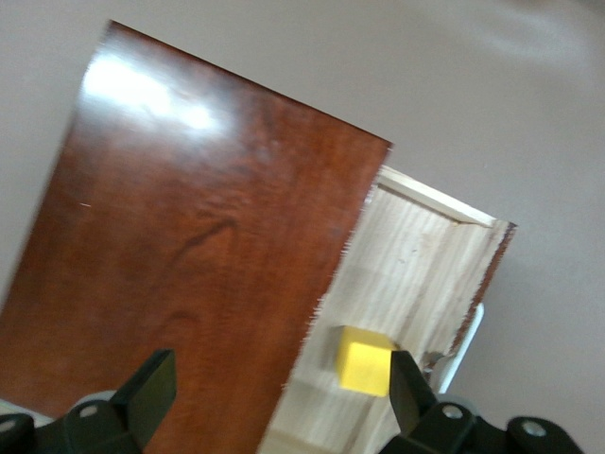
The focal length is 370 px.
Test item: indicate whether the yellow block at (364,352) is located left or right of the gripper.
Relative to the gripper, the yellow block at (364,352) is on the right.
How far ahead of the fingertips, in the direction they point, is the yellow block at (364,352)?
The forward distance from the fingertips along the approach axis to the yellow block at (364,352) is 18.6 cm.
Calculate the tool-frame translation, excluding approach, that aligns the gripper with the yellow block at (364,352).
The in-plane displacement from the gripper axis to the yellow block at (364,352) amounts to 6.7 cm to the right and 7.2 cm down.
